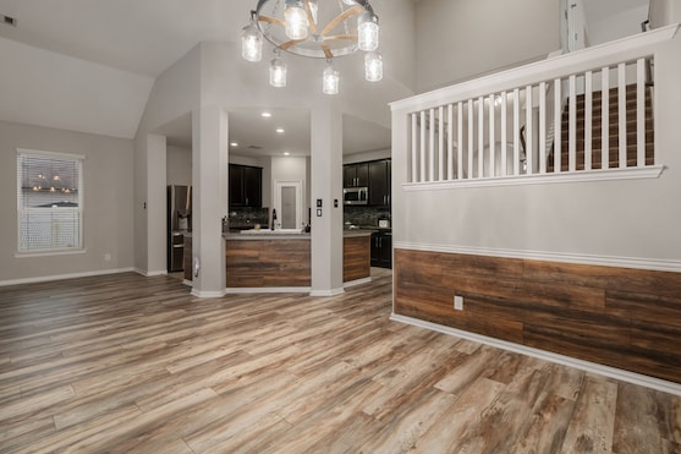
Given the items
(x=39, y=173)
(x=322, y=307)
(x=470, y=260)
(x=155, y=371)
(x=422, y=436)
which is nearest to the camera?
(x=422, y=436)

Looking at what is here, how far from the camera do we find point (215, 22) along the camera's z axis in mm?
4062

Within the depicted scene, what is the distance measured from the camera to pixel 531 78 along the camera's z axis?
2.55m

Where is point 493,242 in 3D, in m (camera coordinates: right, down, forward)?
(1.37, 0.14, 2.77)

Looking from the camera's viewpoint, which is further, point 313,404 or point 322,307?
point 322,307

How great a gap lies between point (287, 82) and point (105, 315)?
12.0 ft

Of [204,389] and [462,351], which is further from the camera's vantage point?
[462,351]

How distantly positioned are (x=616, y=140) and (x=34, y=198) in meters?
8.59

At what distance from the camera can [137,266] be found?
6.58m

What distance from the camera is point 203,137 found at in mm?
4437

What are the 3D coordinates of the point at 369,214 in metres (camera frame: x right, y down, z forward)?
(0.75, -0.32, 7.79)

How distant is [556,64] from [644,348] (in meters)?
2.17

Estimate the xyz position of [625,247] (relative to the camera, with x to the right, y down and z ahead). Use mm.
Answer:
(2009, 142, 2151)

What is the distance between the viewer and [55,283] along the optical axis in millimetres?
5559

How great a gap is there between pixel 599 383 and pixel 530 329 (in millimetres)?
548

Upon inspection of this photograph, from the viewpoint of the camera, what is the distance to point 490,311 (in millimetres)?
2809

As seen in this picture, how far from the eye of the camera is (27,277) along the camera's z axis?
562 centimetres

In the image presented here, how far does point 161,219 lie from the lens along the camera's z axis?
20.5 feet

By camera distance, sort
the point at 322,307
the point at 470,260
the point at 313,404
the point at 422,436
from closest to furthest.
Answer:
the point at 422,436 → the point at 313,404 → the point at 470,260 → the point at 322,307

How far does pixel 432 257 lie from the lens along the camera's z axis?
3200mm

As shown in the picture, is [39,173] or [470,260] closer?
[470,260]

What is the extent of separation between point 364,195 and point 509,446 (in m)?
6.26

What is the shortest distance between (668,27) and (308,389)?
3347mm
